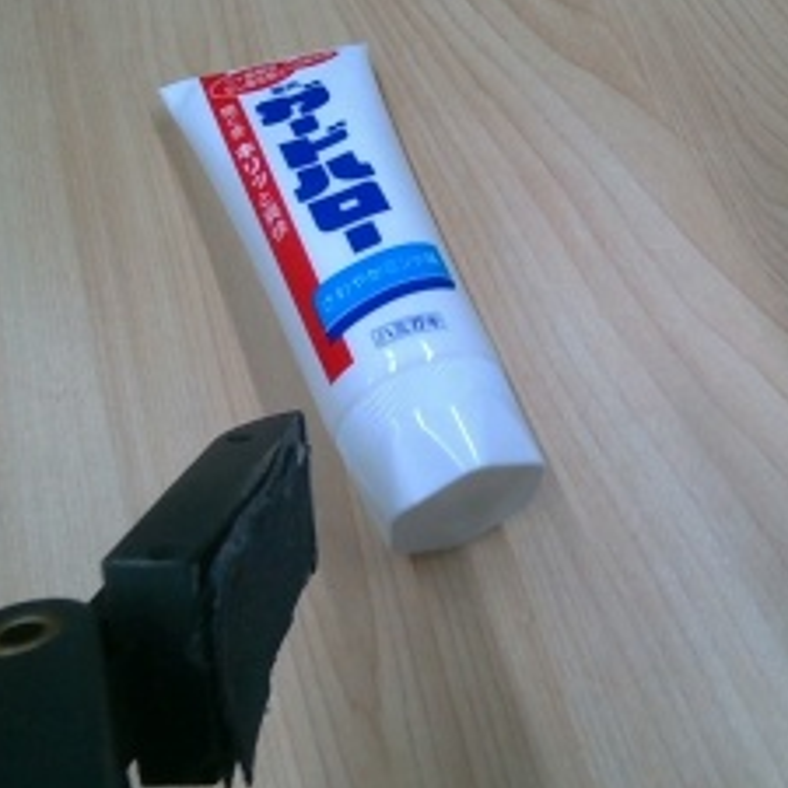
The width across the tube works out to 3.8 centimeters.
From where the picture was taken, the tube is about 15.9 centimeters away.
